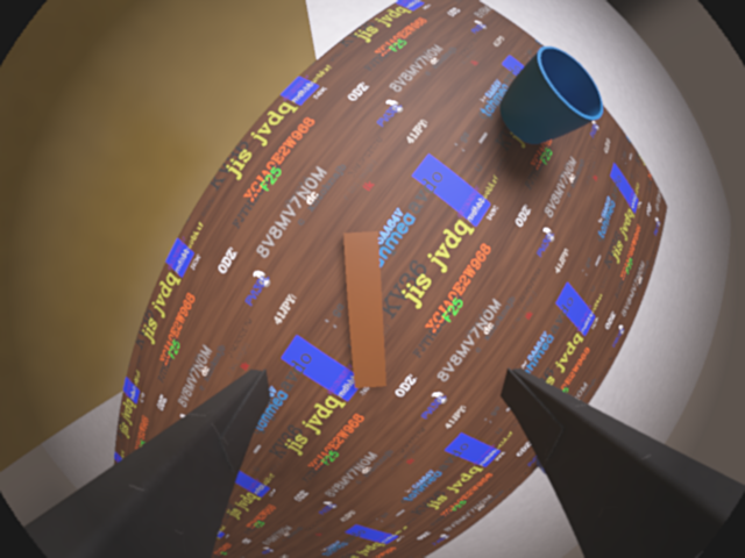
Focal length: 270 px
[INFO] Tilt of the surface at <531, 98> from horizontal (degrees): 88 deg
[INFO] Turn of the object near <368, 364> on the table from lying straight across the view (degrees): 87 deg
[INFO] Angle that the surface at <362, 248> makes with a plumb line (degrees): 90 deg
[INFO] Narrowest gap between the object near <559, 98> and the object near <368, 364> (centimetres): 18.5 cm
